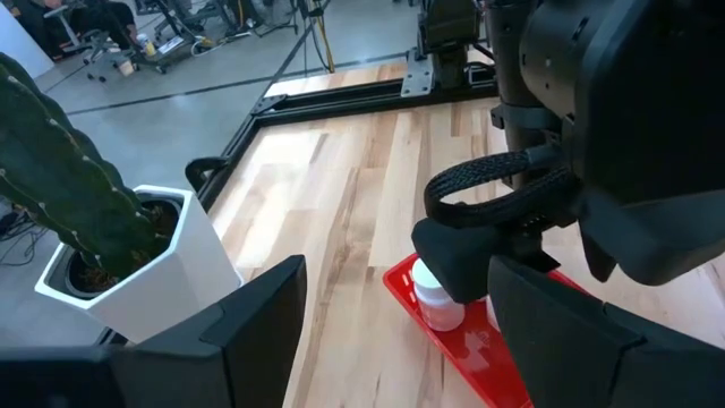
how far forward must the claw go to be level with the red basket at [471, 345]
In centimetres, please. Number only. 17
Distance between end-effector fingertips and the bottle at [444, 312]? In centimetres, please. Number only. 23
Where's the red basket relative to the claw, left or right? right
